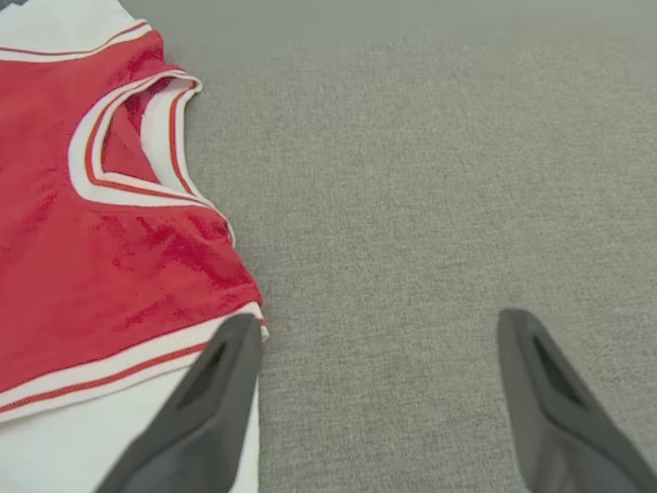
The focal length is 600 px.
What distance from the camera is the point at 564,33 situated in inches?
17.59

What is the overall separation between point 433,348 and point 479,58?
24.9cm

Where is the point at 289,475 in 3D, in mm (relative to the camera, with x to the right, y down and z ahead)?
(-13, 82, 208)

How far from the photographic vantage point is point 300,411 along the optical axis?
0.732ft

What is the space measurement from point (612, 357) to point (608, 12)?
744 mm

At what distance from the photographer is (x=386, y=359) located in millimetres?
237

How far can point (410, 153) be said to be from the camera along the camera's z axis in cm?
32.7

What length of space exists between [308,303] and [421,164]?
111mm

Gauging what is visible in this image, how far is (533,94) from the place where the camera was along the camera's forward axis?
37.4cm

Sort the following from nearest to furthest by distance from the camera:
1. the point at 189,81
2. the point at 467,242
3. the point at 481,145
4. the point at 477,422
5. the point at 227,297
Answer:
1. the point at 477,422
2. the point at 227,297
3. the point at 467,242
4. the point at 481,145
5. the point at 189,81

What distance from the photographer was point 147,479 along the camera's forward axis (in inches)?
2.88

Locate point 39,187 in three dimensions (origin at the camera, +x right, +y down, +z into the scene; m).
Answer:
(-0.142, -0.029, 0.301)

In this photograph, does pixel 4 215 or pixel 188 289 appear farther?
pixel 4 215

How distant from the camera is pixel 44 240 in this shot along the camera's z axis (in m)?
0.275

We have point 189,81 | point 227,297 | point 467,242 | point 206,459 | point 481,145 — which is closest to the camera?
point 206,459

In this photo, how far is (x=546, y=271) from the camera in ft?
0.878

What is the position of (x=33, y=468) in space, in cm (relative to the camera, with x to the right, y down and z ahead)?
(-9.7, 7.3, 19.6)

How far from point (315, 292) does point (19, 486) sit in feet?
0.429

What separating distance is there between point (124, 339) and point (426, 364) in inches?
4.71

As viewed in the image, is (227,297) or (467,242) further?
(467,242)

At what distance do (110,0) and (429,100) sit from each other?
0.793ft

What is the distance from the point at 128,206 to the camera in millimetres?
270

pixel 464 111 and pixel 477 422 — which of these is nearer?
pixel 477 422
